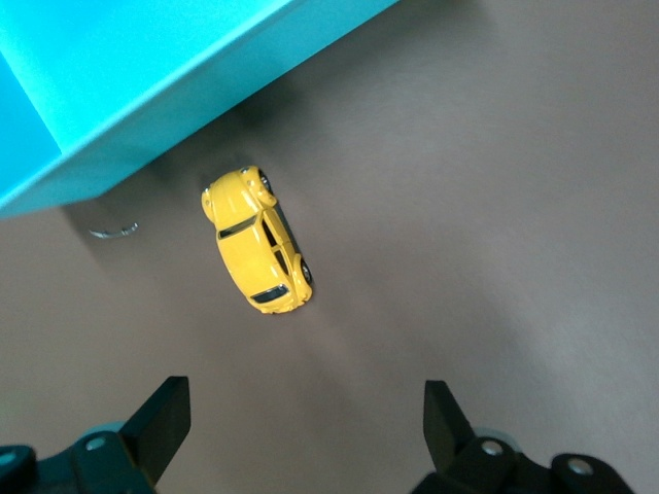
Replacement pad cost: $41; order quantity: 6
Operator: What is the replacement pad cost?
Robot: The replacement pad cost is $41.
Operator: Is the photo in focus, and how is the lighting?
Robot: The photo is fairly sharp, with soft lighting and gentle shadows on the surface.
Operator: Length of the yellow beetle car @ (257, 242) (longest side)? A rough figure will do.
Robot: Maybe 103 mm.
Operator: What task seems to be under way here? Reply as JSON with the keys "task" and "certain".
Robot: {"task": "possibly picking up the toy car and placing it in the blue container", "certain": false}
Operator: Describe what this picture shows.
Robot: A yellow toy car sits on a plain grey-brown surface near a bright blue box-like object, with two black gripper fingers at the bottom edge.
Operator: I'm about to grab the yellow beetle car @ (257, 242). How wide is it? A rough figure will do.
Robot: Looks like 51 mm.
